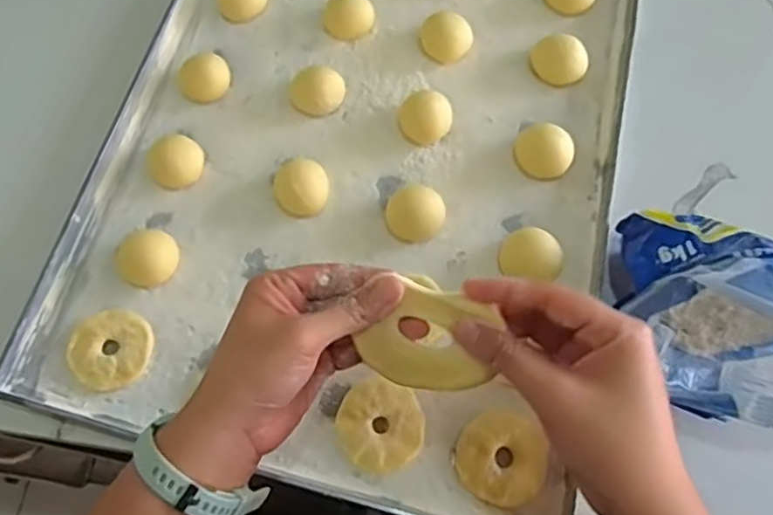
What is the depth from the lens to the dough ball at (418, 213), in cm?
53.7
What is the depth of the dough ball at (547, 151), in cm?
55.6
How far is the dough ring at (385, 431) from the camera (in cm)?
47.3
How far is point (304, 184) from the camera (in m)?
0.538
